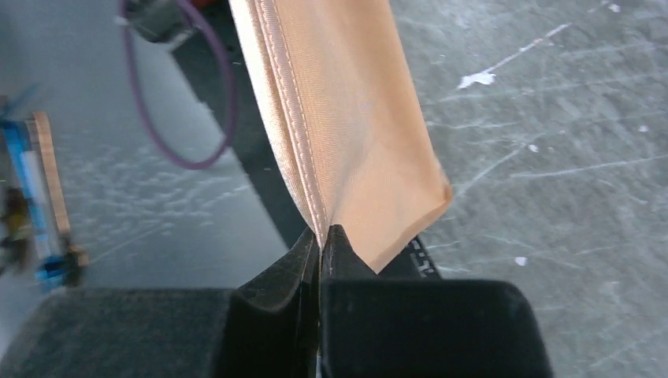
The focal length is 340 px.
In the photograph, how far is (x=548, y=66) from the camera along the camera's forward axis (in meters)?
0.312

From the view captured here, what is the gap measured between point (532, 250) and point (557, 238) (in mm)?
25

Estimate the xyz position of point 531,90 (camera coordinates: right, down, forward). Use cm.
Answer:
(17.7, -9.0, 31.5)

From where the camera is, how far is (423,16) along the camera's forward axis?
0.327 meters

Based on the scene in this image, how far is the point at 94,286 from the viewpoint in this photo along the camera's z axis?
380mm

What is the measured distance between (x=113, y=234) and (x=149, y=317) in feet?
1.364

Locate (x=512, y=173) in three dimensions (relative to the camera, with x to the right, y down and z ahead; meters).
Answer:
(0.162, -0.013, 0.320)

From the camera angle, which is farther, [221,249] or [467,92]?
[221,249]

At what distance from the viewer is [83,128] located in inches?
14.76

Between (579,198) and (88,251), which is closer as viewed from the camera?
(579,198)

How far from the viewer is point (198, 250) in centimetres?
36.1

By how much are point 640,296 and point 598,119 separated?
166mm

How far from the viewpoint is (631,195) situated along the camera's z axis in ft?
1.008

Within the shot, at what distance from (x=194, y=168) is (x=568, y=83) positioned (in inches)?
14.73

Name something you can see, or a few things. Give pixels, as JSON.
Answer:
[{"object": "stitched hem", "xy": [288, 88]}]

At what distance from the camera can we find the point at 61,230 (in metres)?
0.379

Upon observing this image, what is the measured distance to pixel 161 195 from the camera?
36.5 cm
